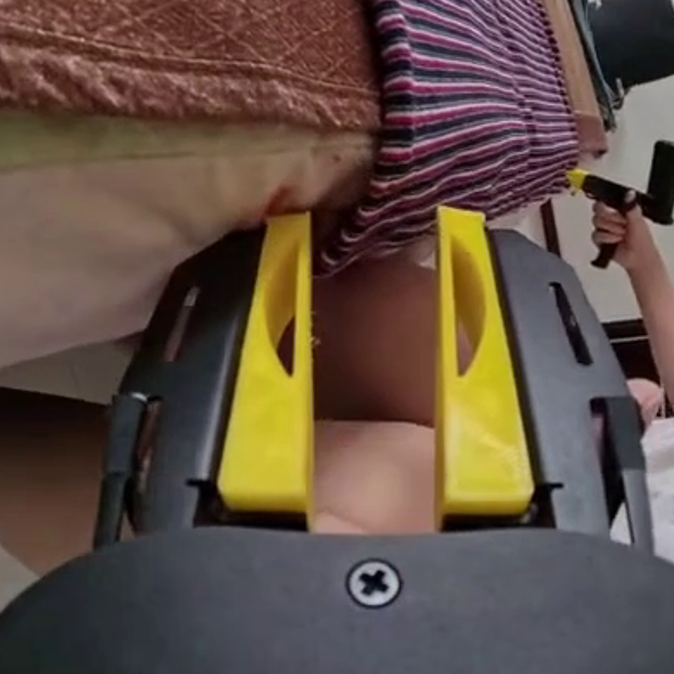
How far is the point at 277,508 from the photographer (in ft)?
0.231

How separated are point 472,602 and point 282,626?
21 mm

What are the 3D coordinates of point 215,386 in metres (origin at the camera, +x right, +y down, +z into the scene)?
(-0.021, 0.009, 0.082)

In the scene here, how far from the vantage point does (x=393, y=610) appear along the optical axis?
52mm

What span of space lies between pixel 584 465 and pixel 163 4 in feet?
0.404

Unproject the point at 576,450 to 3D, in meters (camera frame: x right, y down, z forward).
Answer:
(0.037, 0.019, 0.071)

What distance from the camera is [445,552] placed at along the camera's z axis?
2.19 inches

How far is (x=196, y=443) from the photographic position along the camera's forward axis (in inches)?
2.97

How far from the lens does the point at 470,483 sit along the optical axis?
70 millimetres

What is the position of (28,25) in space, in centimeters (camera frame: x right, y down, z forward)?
(-5.7, -5.1, 6.4)

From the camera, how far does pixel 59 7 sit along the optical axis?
6.9 centimetres

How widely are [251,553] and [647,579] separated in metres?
0.048

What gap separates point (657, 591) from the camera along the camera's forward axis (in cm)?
4.9

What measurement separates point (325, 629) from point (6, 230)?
87mm

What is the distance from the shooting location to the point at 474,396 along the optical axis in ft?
0.261

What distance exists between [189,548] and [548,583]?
42mm

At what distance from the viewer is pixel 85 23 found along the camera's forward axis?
7.4cm
